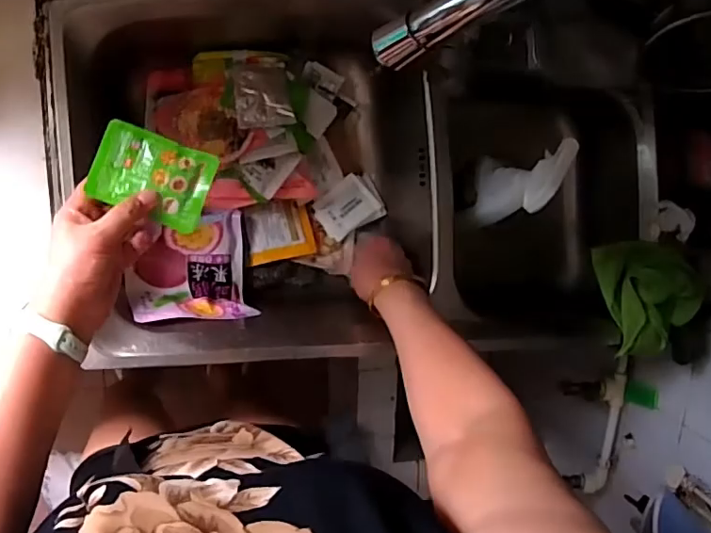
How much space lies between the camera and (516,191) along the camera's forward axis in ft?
2.016

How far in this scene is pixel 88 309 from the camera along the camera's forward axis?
0.408m

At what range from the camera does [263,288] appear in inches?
29.58

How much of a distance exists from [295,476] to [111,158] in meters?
0.294

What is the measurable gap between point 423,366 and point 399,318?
0.274ft

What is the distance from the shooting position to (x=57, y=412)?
0.380 metres

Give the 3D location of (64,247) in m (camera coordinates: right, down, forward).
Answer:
(-0.226, -0.019, 0.413)

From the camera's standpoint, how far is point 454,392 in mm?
447

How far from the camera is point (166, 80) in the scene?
0.693m

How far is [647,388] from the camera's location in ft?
3.041

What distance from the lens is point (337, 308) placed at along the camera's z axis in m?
0.794

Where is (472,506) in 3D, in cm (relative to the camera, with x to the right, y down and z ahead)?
(8.0, 14.1, 33.3)

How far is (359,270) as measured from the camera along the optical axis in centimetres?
66.1

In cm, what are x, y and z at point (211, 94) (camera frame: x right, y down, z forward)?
(-16.7, -21.9, 68.9)
